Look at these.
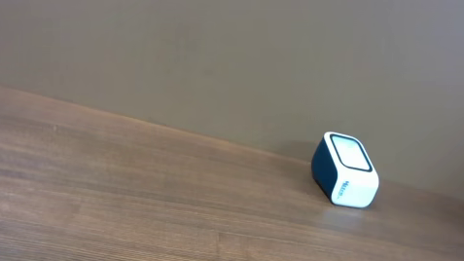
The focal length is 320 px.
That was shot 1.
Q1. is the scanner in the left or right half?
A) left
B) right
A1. B

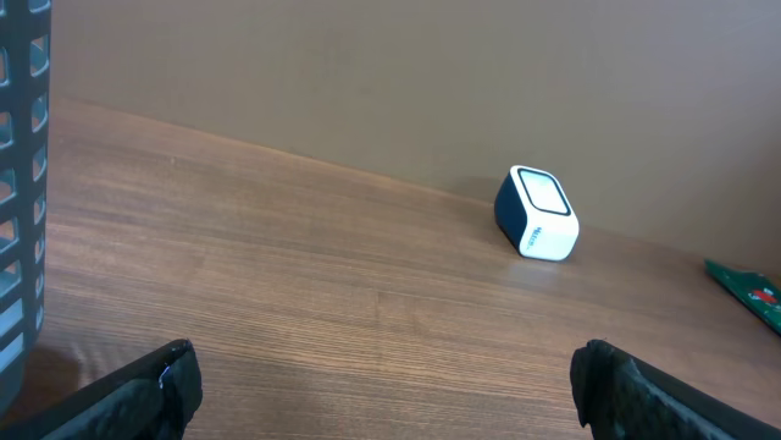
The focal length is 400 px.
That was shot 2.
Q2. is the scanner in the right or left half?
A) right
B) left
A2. A

